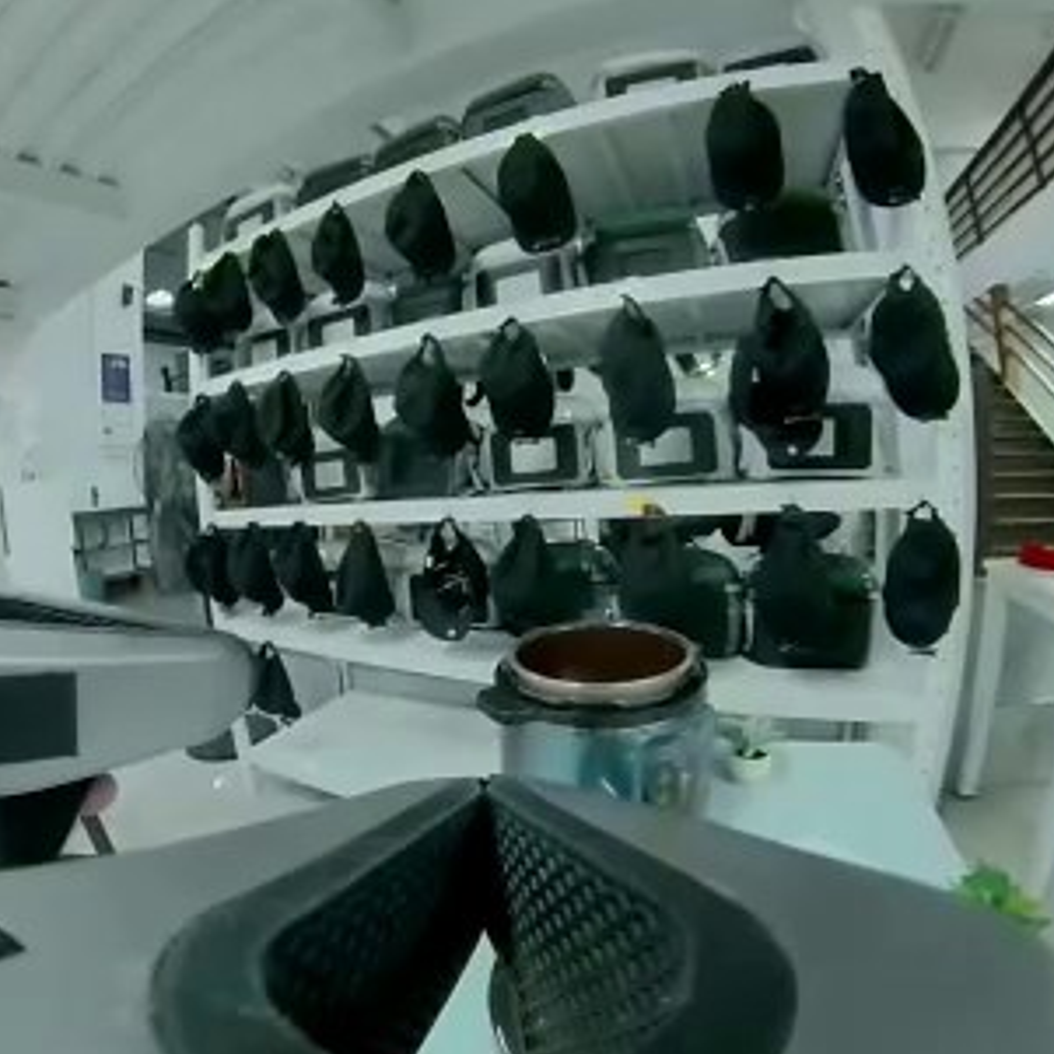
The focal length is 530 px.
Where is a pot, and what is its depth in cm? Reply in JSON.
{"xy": [597, 705], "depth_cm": 50.8}
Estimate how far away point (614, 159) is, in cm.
114.8
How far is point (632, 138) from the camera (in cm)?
105.6
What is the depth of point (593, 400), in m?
1.305
